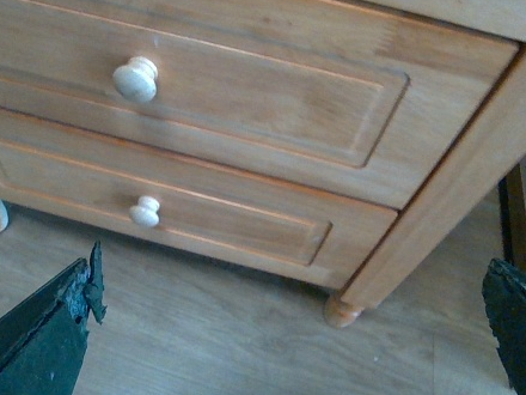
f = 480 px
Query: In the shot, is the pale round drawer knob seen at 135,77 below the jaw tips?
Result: No
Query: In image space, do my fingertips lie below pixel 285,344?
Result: No
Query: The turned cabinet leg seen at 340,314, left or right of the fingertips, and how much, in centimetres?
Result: Right by 9.6 cm
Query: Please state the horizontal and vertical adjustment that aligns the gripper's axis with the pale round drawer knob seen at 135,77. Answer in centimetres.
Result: Left by 6.7 cm, down by 2.1 cm
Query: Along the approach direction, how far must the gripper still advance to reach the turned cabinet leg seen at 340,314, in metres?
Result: 0.280 m
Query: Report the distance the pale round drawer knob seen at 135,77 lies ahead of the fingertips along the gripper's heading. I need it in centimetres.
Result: 17.5 cm
